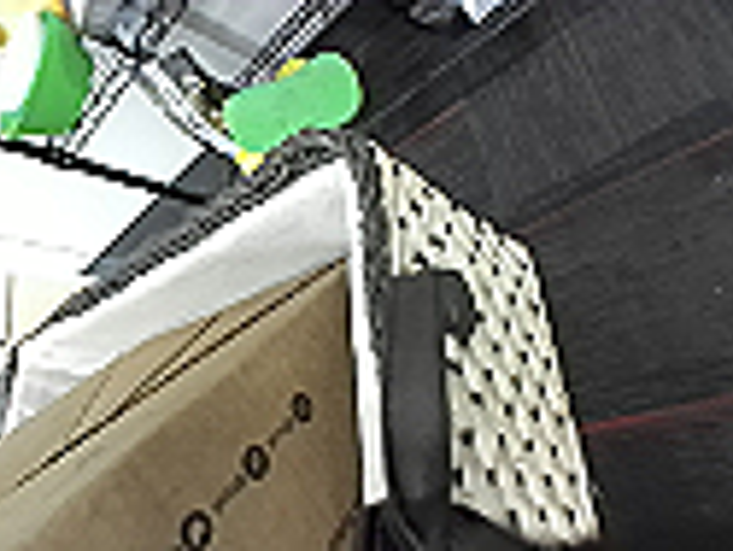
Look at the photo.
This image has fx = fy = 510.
How much distance separates the camera from the spot at pixel (477, 102)?
approximately 38.8 inches
How far from the camera would you say the spot at pixel (343, 32) is?
approximately 44.9 inches
From where this photo was taken, how far away is the spot at pixel (665, 208)?
approximately 29.4 inches
